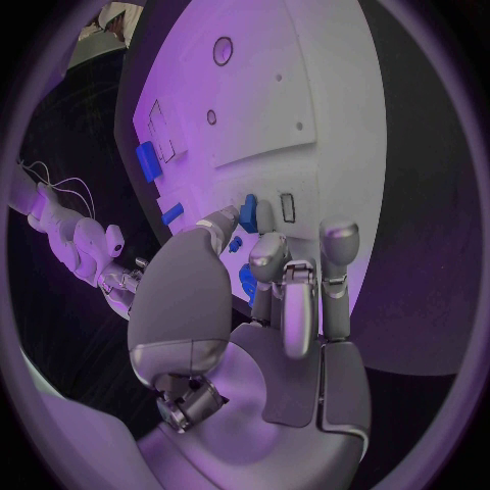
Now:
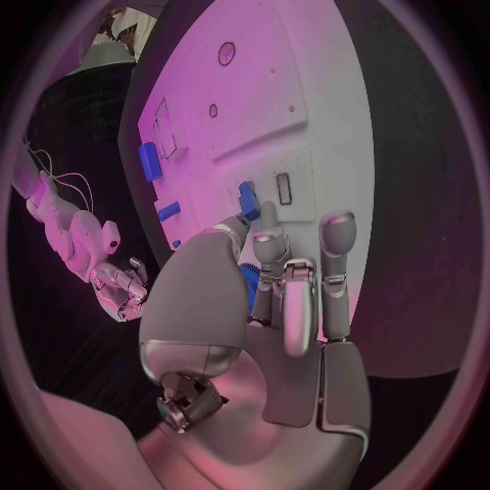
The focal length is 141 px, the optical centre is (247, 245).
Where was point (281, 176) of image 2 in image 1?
[285, 195]
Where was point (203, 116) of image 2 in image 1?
[201, 122]
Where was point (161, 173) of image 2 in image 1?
[162, 172]
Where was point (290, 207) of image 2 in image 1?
[293, 225]
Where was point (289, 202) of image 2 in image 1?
[293, 220]
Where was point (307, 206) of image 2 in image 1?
[311, 226]
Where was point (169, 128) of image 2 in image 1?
[166, 132]
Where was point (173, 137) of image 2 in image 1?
[170, 142]
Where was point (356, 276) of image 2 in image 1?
[353, 287]
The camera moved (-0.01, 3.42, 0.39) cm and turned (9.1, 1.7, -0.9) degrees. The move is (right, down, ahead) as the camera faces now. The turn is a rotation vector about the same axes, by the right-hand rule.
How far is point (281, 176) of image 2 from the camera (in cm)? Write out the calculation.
Match in image 1: (285, 195)
Lens distortion: too large to triangulate
Depth by eye ~ 11.8 cm
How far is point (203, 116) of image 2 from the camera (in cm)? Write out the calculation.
Match in image 1: (201, 122)
Lens distortion: too large to triangulate
Depth by eye ~ 13.0 cm
